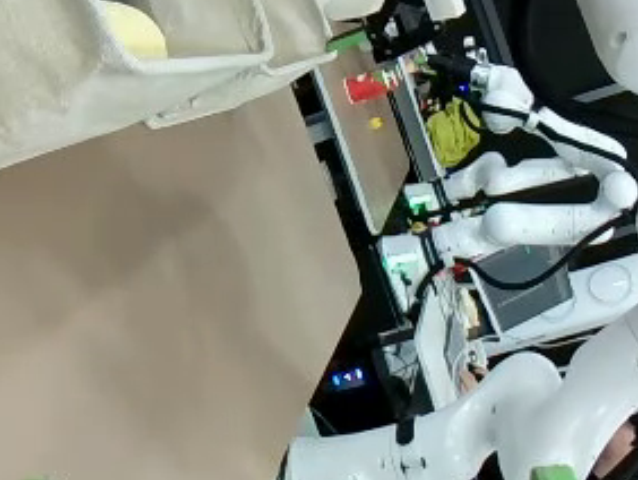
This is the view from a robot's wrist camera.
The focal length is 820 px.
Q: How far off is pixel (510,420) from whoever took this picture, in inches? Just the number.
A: 39.6
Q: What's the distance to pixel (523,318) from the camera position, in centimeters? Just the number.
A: 398.0
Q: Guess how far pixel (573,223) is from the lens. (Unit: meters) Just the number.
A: 2.281
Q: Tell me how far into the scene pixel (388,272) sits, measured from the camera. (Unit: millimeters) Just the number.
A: 2161
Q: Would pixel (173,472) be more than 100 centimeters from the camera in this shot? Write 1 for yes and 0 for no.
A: 0
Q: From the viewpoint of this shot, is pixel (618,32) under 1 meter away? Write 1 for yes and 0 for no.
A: 1
